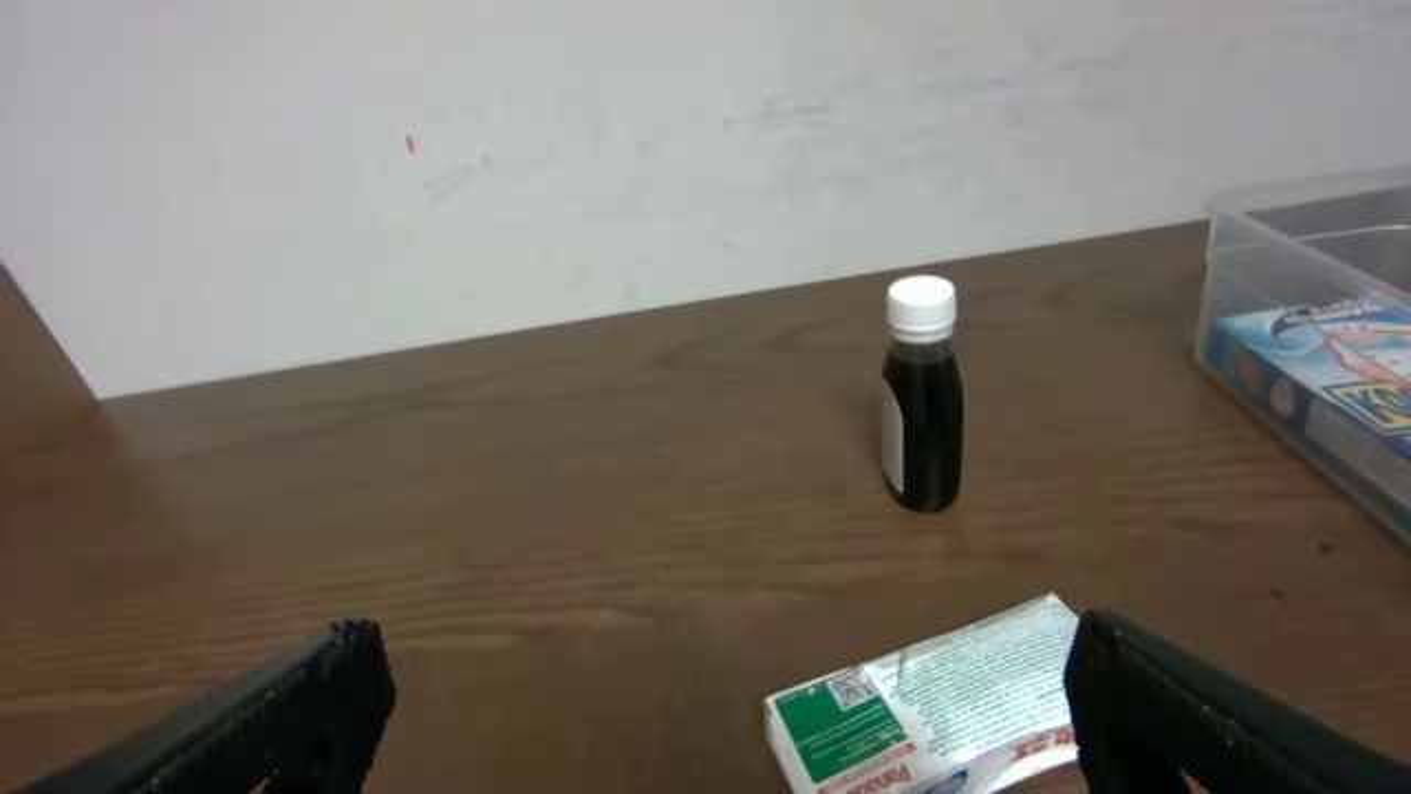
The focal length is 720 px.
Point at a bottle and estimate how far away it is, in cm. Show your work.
Location: (922, 404)
Endpoints: (882, 393), (960, 393)
Span in the image = 960 - 882 = 78 px
True span: about 3.5 cm
Distance from the camera = focal length * true span / span in the image = 720 * 3.5 / 78 = 32.3 cm
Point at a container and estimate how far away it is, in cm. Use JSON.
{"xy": [1306, 307], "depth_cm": 32.9}
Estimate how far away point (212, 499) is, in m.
0.469
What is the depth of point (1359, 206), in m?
0.376
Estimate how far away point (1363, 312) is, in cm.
33.3
